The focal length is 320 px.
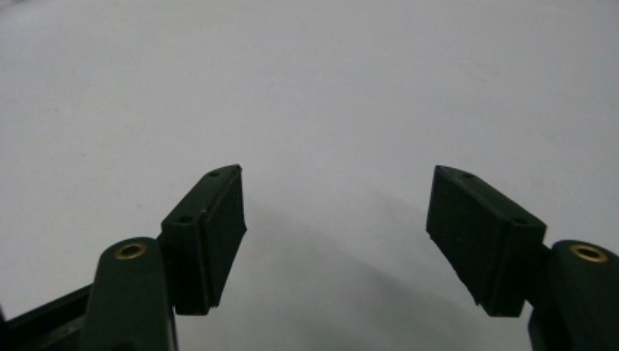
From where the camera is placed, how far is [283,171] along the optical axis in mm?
153

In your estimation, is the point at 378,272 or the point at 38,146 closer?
the point at 378,272

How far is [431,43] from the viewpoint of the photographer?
9.02 inches

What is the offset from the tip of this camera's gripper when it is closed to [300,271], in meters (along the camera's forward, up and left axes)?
(0.009, -0.030, 0.012)

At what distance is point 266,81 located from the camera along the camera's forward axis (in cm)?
20.4

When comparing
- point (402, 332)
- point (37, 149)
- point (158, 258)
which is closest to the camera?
point (158, 258)

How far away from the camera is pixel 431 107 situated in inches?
7.14

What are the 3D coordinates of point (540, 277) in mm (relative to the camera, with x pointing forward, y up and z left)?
(64, -21, -47)

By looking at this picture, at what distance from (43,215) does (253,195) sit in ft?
0.311

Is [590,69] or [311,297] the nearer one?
[311,297]

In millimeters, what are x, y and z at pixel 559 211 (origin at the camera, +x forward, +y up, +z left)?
(134, -15, -107)

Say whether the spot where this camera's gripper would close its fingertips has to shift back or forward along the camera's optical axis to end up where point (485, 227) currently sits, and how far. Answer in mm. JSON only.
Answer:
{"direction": "back", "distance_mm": 40}

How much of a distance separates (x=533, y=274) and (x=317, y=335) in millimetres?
68

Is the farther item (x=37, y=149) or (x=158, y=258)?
(x=37, y=149)

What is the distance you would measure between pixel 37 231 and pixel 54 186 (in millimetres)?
26

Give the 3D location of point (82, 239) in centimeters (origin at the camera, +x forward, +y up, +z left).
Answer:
(13.3, -2.7, 9.5)

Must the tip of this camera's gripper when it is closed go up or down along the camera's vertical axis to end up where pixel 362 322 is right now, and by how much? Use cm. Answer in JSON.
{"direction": "down", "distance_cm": 4.4}

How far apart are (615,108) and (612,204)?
0.075 metres

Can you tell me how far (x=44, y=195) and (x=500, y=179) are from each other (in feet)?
0.702

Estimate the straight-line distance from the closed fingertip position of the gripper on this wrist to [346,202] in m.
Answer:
0.030

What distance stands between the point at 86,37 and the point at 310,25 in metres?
0.179

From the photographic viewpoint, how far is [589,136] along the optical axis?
6.39 inches

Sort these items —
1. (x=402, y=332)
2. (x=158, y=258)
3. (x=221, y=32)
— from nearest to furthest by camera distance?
(x=158, y=258) → (x=402, y=332) → (x=221, y=32)

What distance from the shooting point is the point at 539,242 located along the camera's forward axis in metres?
0.065

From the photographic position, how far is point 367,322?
0.355ft

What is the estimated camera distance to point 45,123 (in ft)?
0.602

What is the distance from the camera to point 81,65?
0.225m
